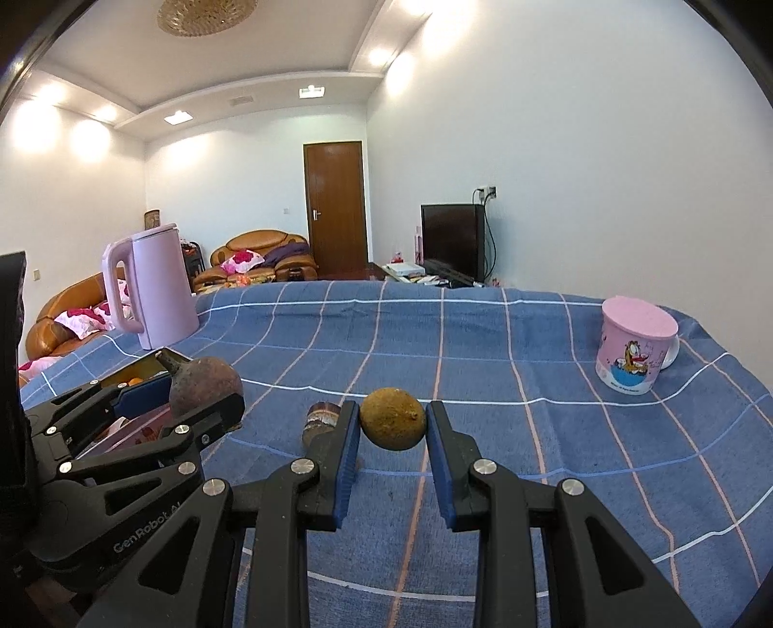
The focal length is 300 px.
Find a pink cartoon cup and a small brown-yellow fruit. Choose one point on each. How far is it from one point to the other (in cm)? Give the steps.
Pink cartoon cup: pixel (637, 332), depth ~ 21.9 cm
Small brown-yellow fruit: pixel (393, 419), depth ~ 10.7 cm
Offset across the image ~ 24.8 cm
Depth offset = 21.9 - 10.7 = 11.2 cm
Distance = sqrt(offset across the image**2 + depth offset**2) = sqrt(24.8**2 + 11.2**2) = 27.2 cm
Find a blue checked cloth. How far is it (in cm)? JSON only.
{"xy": [374, 567], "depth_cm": 12.9}
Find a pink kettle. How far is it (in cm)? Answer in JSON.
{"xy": [151, 256], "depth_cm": 37.5}
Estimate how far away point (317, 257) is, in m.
4.25
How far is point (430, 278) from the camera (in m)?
2.00
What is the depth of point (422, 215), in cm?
207.1
